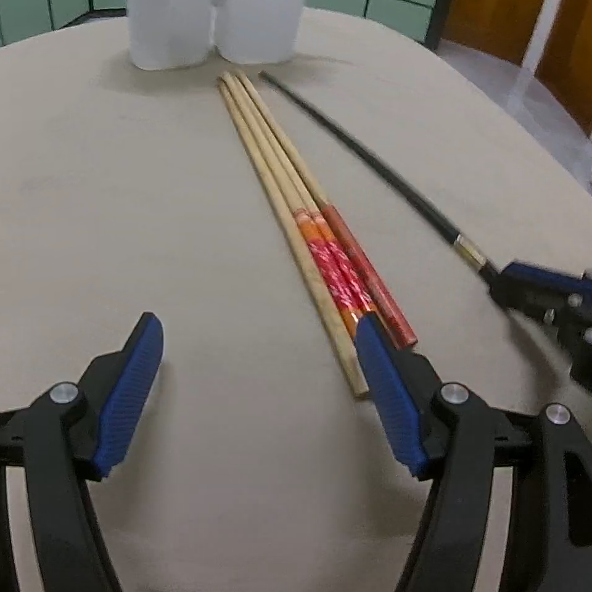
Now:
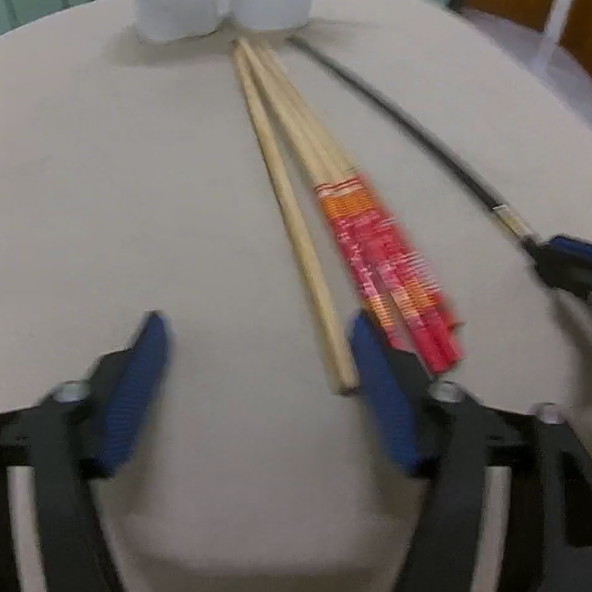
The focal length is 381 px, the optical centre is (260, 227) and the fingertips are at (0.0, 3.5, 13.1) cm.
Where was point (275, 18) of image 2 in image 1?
[261, 53]
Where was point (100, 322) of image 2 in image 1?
[98, 330]
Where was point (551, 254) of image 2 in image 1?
[505, 280]
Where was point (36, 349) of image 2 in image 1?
[37, 355]
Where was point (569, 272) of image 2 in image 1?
[523, 295]
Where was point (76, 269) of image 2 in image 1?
[75, 281]
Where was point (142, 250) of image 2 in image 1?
[138, 265]
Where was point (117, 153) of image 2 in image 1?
[113, 175]
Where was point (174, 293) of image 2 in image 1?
[168, 305]
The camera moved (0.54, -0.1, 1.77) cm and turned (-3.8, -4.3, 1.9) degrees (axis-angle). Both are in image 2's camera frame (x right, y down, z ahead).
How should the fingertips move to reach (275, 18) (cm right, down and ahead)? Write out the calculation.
Same point in image 1: (261, 53)
Lens distortion: too large to triangulate
Depth by eye ≈ 27.4 cm
Right of the camera ≈ 1.2 cm
Down from the camera ≈ -16.8 cm
Offset = (right, down, depth) − fingertips = (1.2, -16.8, 27.4) − (0.0, 3.5, 13.1) = (1.2, -20.3, 14.3) cm
Between the fingers? no
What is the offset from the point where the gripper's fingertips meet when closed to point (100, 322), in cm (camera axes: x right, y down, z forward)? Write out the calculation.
Same point in image 1: (98, 330)
Lens distortion: large, but it has little effect on this depth
Corrected for the turn = (98, 330) rotated by (3.8, 4.3, -1.9) degrees = (136, 305)
Parallax in x = 136 − 100 = 36 px
Pixels from centre = 136 − 260 = -124 px
Depth = (focal length × move right − pixels from centre × move ahead) / parallax = (381 × 0.54 − (-124) × 1.77) / 36 = (205.74 − (-219.48)) / 36 = 425.22 / 36 = 11.8 cm
Right of the camera ≈ -5.4 cm
Down from the camera ≈ 3.2 cm
Offset = (right, down, depth) − fingertips = (-5.4, 3.2, 11.8) − (0.0, 3.5, 13.1) = (-5.4, -0.3, -1.3) cm
Between the fingers? no
